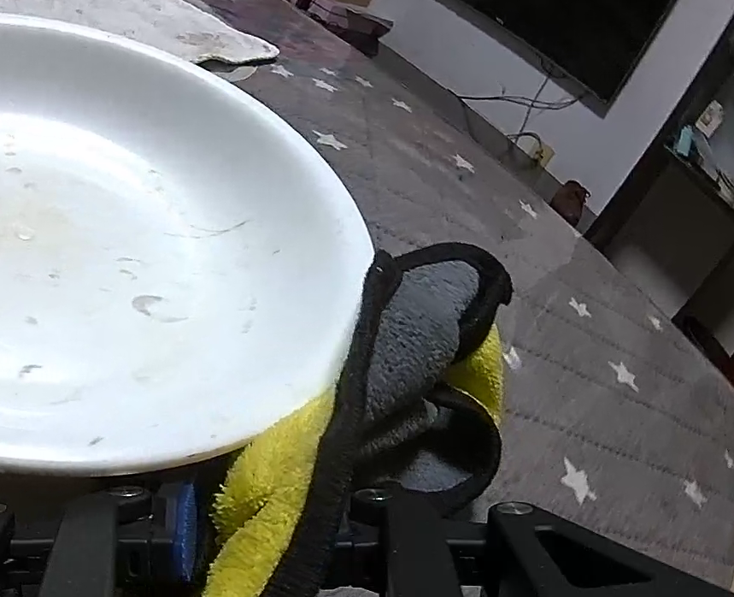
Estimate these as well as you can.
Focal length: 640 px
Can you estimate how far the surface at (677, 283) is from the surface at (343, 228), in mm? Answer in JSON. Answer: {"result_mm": 2072}
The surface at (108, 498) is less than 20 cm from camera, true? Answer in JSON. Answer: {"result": true}
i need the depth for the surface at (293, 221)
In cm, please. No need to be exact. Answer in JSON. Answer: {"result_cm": 23}
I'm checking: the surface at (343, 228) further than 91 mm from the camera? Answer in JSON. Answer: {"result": true}
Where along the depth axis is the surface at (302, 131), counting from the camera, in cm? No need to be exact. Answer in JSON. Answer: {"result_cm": 40}
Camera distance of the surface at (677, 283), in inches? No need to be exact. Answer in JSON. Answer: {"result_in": 78}
